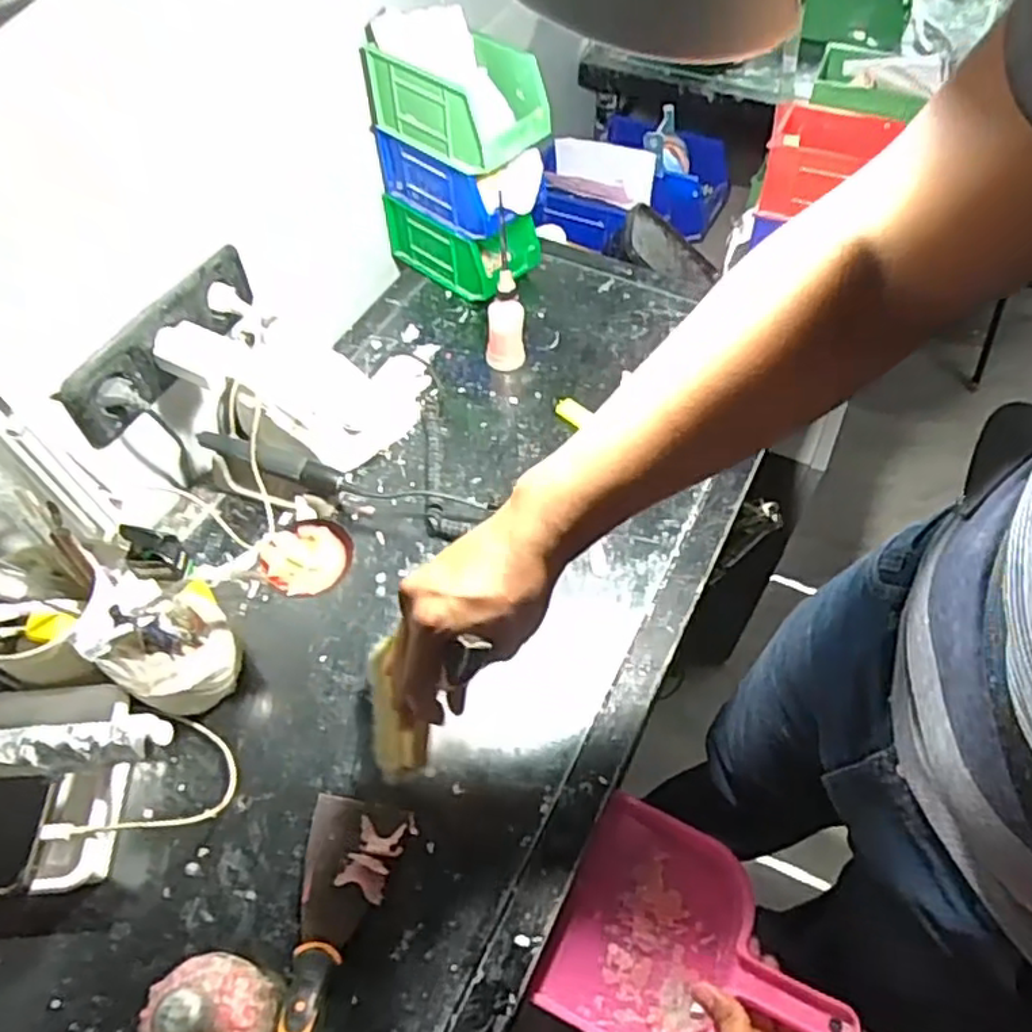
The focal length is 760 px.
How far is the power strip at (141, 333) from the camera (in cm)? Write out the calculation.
Edge pixels: (75, 423), (242, 263)
Actual size ≈ 20.8 cm
Size in pixels = sqrt((242 - 75)^2 + (423 - 263)^2) = 231 px
Distance = focal length * actual size / size in pixels = 760 * 20.8 / 231 = 68.4 cm
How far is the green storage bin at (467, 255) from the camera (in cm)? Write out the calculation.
Edge pixels: (387, 231), (542, 257)
Actual size ≈ 19.1 cm
Size in pixels = sqrt((542 - 387)^2 + (257 - 231)^2) = 157 px
Distance = focal length * actual size / size in pixels = 760 * 19.1 / 157 = 92.5 cm
